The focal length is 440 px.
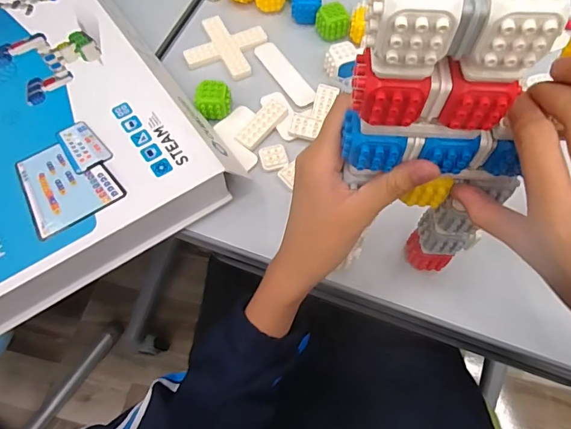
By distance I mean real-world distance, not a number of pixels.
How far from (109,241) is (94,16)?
271 mm

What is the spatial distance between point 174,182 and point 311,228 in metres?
0.154

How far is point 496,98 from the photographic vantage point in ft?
0.669

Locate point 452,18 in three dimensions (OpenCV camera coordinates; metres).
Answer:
(0.064, -0.075, 0.168)

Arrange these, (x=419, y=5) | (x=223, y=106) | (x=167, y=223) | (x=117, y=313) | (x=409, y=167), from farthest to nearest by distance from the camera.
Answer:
1. (x=117, y=313)
2. (x=223, y=106)
3. (x=167, y=223)
4. (x=409, y=167)
5. (x=419, y=5)

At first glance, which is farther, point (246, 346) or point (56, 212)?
point (56, 212)

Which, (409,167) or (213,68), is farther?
(213,68)

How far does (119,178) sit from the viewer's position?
15.16 inches

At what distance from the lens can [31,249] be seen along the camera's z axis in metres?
0.347

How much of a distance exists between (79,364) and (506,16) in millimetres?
989

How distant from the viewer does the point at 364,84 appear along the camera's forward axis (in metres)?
0.207

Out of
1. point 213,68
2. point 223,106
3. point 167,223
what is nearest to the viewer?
point 167,223

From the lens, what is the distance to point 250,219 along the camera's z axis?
0.440m

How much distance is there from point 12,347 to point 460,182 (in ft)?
3.058

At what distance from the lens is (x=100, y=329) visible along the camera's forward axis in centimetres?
95.2

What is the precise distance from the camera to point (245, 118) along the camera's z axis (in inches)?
19.09

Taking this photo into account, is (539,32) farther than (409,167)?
No

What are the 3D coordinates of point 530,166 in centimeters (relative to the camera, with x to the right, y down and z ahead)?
(11.3, -2.2, 20.1)

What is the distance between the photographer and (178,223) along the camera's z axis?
16.20 inches

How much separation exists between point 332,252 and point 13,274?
246 mm

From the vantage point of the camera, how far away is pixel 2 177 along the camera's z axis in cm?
38.4

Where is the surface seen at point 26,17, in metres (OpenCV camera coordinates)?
(-0.286, -0.218, 0.484)
